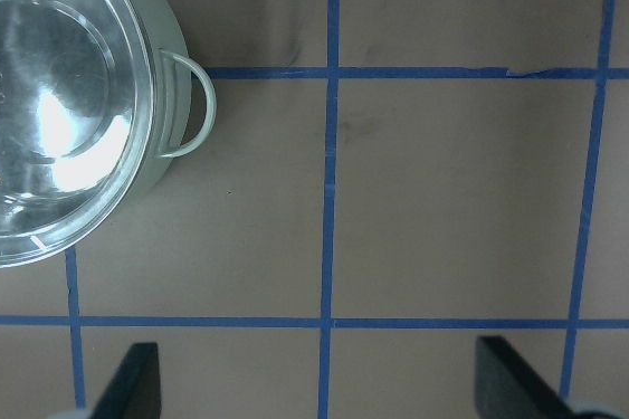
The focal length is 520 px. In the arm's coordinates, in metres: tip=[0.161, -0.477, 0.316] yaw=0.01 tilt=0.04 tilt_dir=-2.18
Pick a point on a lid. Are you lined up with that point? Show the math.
Lid: at (59, 115)
Going straight down, the gripper lands at: (295, 179)
Offset right in the image: about -0.194 m
Offset up in the image: about 0.065 m
Image right, in the arm's axes = (cos(yaw), sin(yaw)) = (cos(0.01), sin(0.01)) = (1.000, 0.010)
Image up, in the arm's axes = (-sin(yaw), cos(yaw)) = (-0.010, 1.000)
Move = offset right * image right + offset up * image up = -0.194 * (1.000, 0.010) + 0.065 * (-0.010, 1.000) = (-0.195, 0.063) m
Target = tip + move = (0.161, -0.477) + (-0.195, 0.063) = (-0.034, -0.414) m
Distance to move = sqrt((-0.195)^2 + 0.063^2) = 0.205 m
Lined up (within 0.02 m)? 0.205 >= 0.02, so no
